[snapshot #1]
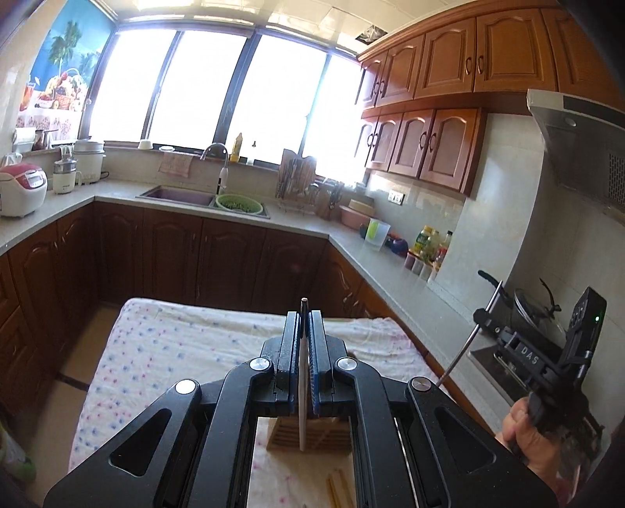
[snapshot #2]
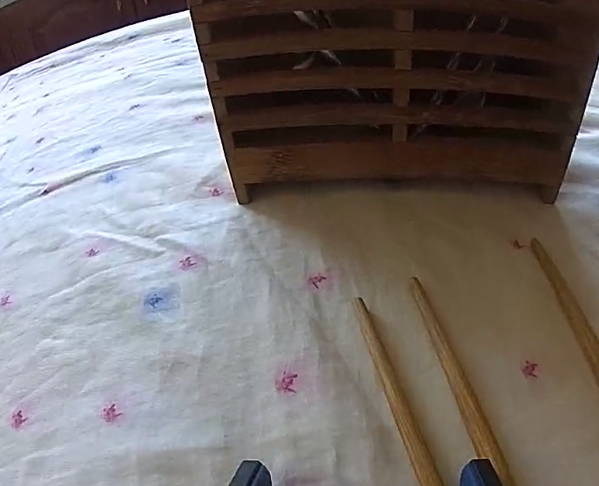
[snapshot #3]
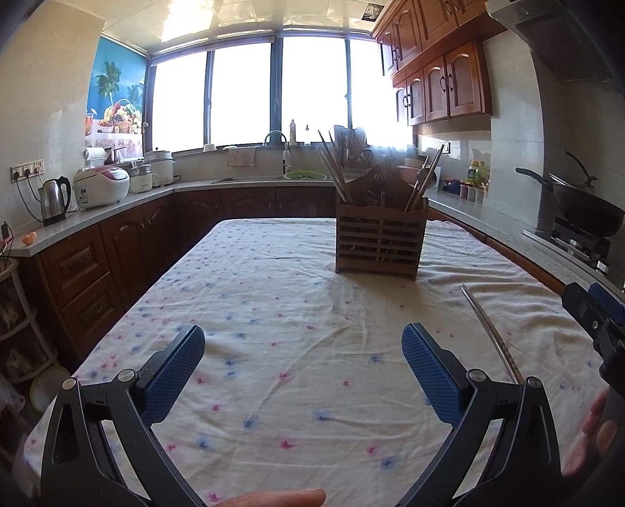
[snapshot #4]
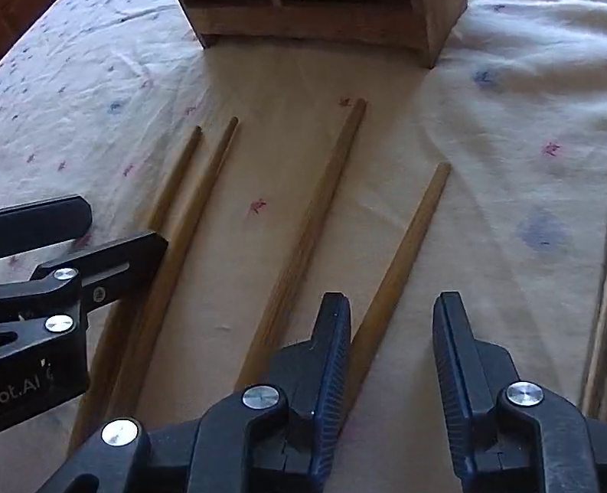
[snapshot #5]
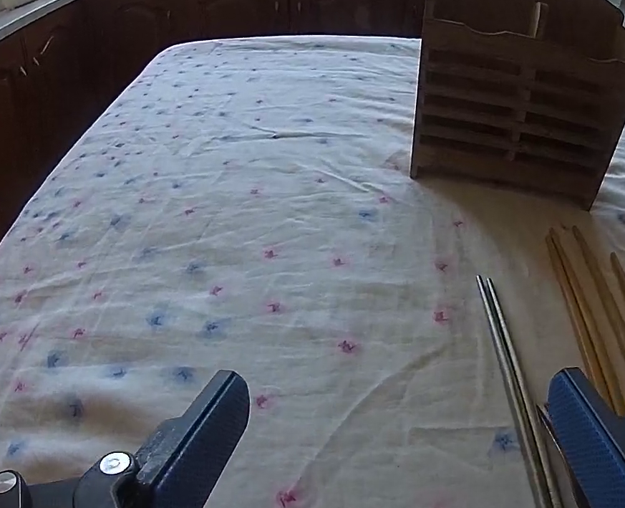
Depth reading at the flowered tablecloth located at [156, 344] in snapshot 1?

0.41 meters

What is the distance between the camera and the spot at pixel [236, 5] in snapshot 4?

0.21 meters

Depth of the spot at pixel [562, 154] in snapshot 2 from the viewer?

0.18 meters

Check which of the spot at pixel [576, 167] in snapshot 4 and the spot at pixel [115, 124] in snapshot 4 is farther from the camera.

the spot at pixel [115, 124] in snapshot 4

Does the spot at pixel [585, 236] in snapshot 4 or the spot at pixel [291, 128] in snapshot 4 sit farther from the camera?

the spot at pixel [291, 128] in snapshot 4

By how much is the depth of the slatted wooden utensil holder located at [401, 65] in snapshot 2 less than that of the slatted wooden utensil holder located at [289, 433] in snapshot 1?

0.10 meters

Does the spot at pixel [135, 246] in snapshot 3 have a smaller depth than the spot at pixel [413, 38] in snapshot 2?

no

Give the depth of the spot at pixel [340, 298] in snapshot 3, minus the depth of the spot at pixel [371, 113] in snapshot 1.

-1.17 meters

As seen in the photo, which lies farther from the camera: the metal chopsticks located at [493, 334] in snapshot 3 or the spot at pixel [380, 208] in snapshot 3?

the spot at pixel [380, 208] in snapshot 3

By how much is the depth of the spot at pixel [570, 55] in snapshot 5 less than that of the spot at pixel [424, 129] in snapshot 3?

1.40 meters

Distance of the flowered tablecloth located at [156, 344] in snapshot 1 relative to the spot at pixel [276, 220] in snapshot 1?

1.07 meters

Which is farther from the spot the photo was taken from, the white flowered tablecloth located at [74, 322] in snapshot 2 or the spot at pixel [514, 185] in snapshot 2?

the spot at pixel [514, 185] in snapshot 2

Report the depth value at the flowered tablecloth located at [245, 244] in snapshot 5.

0.26 meters

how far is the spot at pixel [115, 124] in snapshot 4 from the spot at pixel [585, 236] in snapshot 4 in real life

0.22 meters

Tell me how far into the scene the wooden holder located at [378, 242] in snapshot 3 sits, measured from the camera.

0.37 meters

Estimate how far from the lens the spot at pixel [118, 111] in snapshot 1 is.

1.30 meters

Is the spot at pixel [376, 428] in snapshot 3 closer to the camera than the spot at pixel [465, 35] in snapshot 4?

yes

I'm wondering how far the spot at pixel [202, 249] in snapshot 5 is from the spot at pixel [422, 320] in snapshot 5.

0.13 meters

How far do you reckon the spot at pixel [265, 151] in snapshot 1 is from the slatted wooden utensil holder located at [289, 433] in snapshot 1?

1.91 meters

